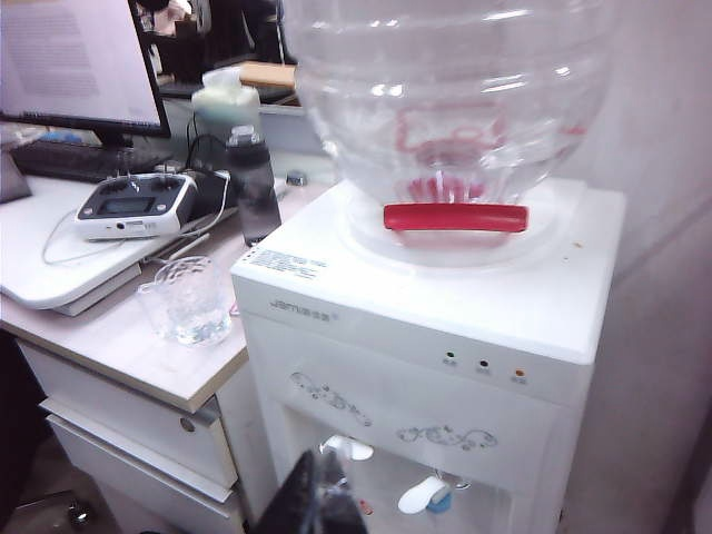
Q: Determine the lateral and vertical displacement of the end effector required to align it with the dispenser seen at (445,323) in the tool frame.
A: right: 6.3 cm / down: 14.0 cm
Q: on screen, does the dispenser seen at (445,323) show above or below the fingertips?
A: above
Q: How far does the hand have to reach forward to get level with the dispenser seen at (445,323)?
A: 22.3 cm
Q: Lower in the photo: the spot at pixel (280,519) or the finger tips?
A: the spot at pixel (280,519)
